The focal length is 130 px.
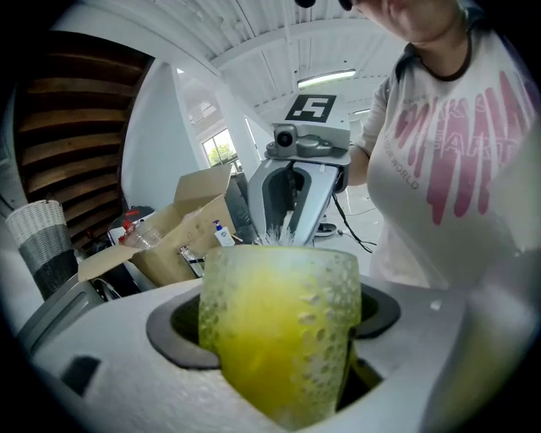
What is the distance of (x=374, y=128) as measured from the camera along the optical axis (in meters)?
0.230

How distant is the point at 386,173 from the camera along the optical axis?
0.550 feet

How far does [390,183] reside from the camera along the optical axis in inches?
6.48

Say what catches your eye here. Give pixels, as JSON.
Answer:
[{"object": "textured yellow cup", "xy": [279, 326]}]

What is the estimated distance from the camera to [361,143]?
0.950ft

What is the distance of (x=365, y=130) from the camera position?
0.854 feet
